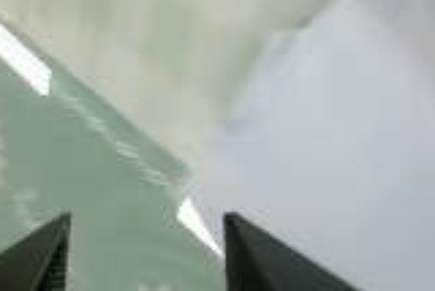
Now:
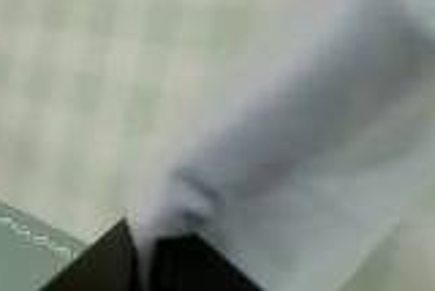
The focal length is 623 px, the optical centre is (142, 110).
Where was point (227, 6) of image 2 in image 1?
out of view
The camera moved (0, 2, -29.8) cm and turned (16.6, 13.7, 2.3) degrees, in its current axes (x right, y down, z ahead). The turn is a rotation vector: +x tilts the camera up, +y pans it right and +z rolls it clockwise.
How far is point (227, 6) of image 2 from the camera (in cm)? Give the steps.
Match in image 1: out of view, so can't triangulate
Estimated depth: about 50.9 cm
